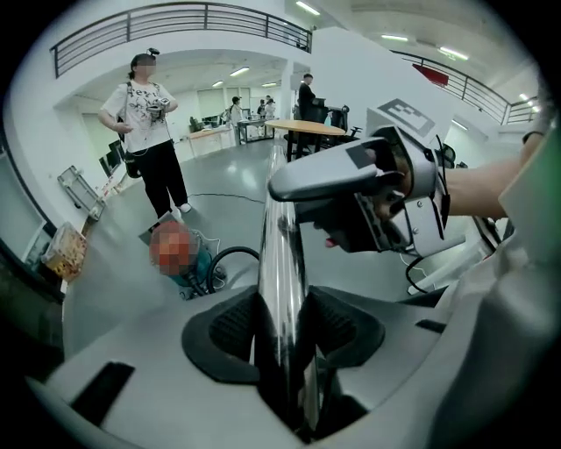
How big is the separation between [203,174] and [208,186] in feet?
1.486

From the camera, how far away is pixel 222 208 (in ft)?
4.664

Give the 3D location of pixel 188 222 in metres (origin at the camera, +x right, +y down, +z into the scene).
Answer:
(-0.990, 0.013, 1.256)

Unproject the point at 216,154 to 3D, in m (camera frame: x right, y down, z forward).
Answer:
(-1.485, -1.528, 2.702)

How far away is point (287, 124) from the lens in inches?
49.27

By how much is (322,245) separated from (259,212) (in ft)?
2.340

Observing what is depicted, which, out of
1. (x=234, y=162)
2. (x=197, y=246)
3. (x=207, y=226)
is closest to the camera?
(x=197, y=246)

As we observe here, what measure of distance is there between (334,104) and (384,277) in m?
4.100

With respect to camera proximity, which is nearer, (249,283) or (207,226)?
(249,283)

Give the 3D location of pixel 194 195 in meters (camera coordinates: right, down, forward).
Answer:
(-1.150, -0.335, 1.575)

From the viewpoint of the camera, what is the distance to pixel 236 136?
333.1 cm

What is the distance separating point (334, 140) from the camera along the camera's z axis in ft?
9.561

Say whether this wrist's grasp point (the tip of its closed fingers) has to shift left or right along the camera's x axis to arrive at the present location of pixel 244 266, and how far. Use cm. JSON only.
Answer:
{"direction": "left", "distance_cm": 29.0}

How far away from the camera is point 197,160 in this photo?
8.155 ft

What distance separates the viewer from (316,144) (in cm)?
166.1

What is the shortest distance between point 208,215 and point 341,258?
1.387m

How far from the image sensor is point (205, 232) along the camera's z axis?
1176mm

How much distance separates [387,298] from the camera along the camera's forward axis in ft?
2.578

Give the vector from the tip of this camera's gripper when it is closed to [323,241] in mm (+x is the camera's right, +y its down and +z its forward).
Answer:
(383, 132, 1055)

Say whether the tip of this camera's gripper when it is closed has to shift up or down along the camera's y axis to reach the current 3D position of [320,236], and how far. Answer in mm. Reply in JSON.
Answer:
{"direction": "down", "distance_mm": 88}

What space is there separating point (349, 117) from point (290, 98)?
69.34 inches

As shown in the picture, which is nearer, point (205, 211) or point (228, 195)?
point (205, 211)

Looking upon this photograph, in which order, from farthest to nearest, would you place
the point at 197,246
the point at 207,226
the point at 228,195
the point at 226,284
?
the point at 228,195 > the point at 207,226 > the point at 226,284 > the point at 197,246

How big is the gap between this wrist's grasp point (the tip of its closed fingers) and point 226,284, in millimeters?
947

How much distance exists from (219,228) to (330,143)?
10.984 feet

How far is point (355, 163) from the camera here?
9.7 cm

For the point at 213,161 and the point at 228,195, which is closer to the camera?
the point at 228,195
